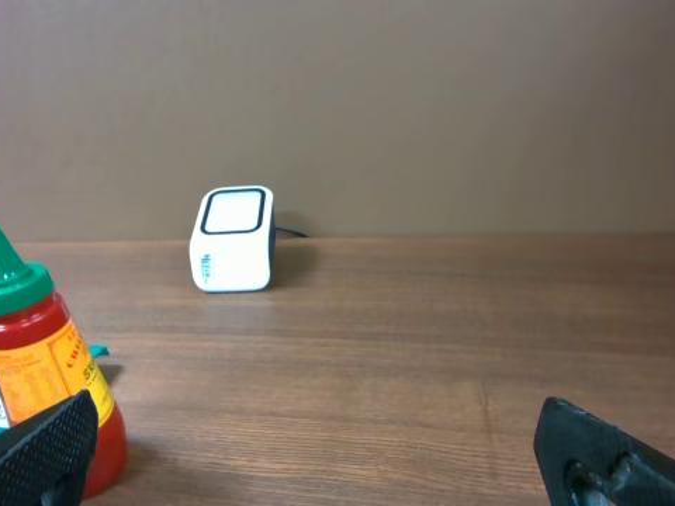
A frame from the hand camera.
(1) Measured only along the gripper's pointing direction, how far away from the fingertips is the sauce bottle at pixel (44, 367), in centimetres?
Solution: 13.8 cm
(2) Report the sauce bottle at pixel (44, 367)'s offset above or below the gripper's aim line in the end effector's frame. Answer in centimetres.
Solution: down 9.9 cm
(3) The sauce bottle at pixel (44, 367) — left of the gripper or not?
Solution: yes
